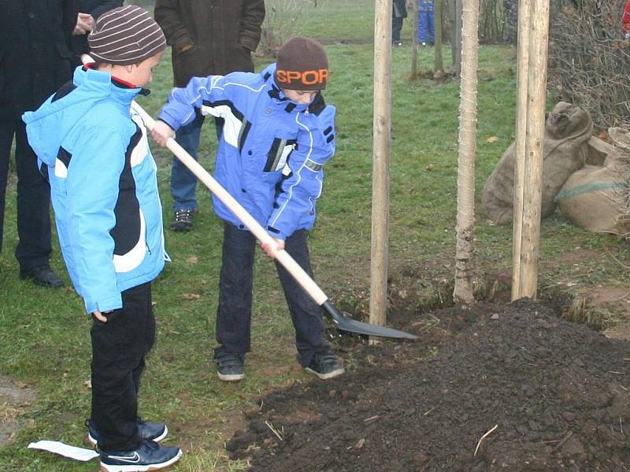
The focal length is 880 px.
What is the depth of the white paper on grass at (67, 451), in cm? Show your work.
Opposite edges: (31, 442), (95, 458)
Actual size: about 28.7 cm
Size in pixels = sqrt((95 - 31)^2 + (458 - 442)^2) = 66 px
Depth = focal length * actual size / size in pixels = 880 * 28.7 / 66 = 382.7 cm
